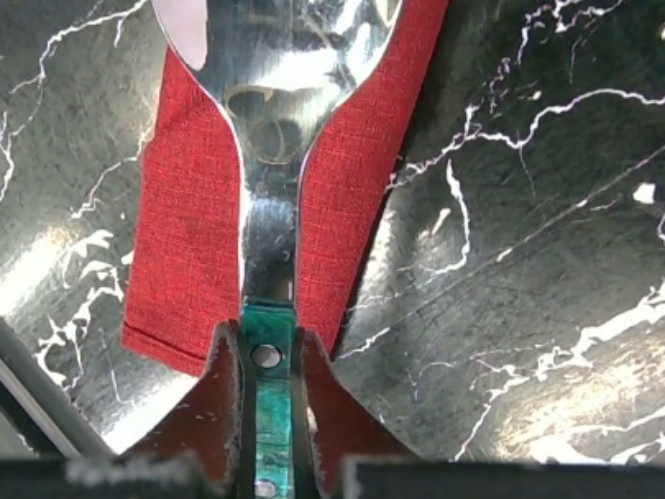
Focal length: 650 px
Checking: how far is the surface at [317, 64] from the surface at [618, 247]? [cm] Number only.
14.5
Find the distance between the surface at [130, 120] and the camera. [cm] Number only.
25.4
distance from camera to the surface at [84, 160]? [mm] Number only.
265
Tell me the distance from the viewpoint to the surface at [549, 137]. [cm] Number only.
21.4
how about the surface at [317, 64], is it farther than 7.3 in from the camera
Nope
